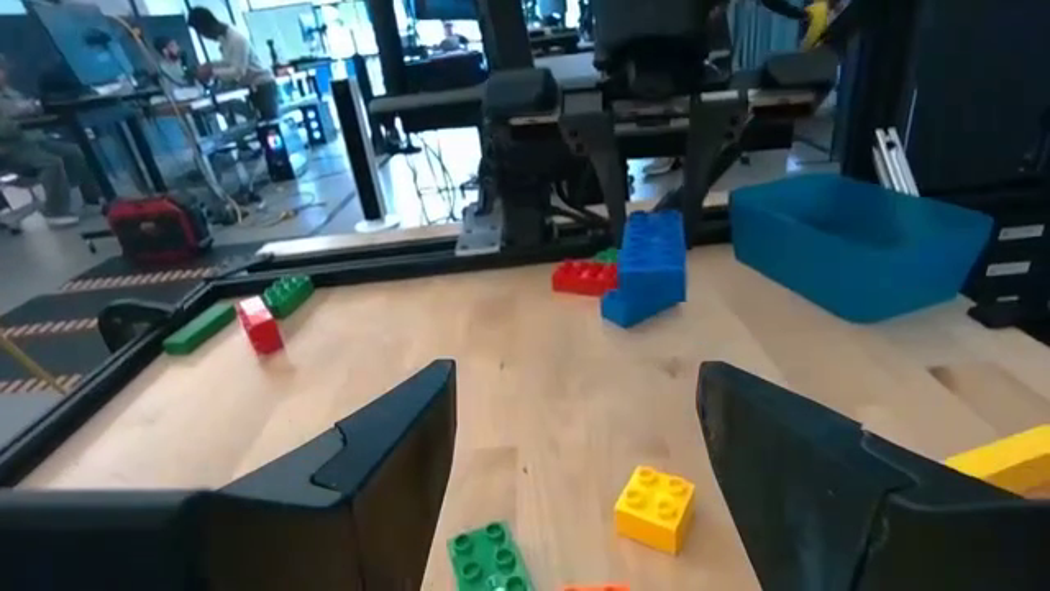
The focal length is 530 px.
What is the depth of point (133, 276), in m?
3.095
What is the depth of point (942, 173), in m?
0.595
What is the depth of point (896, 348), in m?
0.386
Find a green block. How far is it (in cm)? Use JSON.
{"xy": [205, 325], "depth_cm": 52.1}
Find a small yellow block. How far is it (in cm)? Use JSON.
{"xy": [653, 503], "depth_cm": 26.7}
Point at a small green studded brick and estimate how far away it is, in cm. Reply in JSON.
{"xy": [286, 294], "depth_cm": 55.4}
